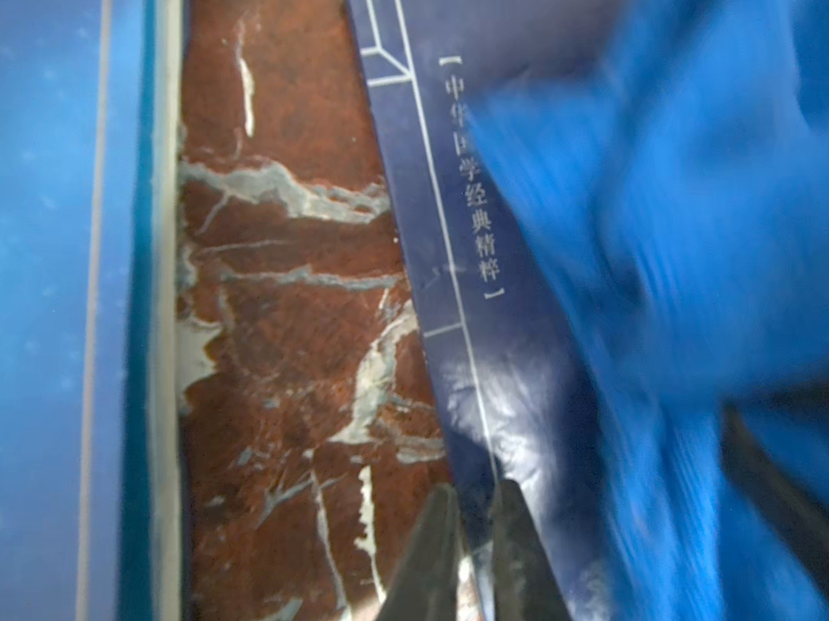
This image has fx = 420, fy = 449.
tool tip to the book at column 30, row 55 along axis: 0.4 in
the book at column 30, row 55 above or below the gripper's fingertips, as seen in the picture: above
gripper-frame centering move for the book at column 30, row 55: 2.8 in left; 3.4 in up
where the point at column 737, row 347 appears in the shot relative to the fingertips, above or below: above
